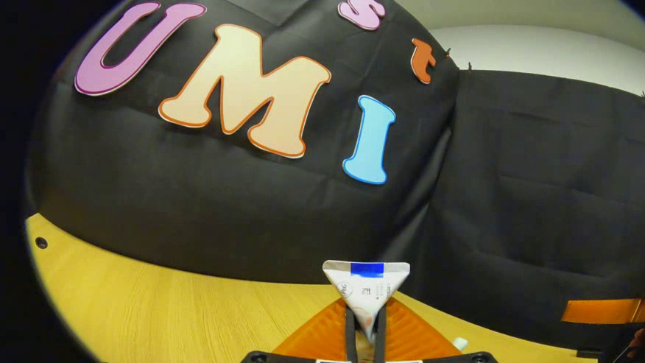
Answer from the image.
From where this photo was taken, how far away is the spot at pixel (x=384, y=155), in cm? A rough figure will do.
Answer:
70 cm from the camera.
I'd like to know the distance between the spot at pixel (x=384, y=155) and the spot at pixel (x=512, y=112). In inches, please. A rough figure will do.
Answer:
They're about 25 in apart.
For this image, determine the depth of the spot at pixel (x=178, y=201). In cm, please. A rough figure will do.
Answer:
Close to 43 cm.
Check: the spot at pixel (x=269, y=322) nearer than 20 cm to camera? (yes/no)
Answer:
No
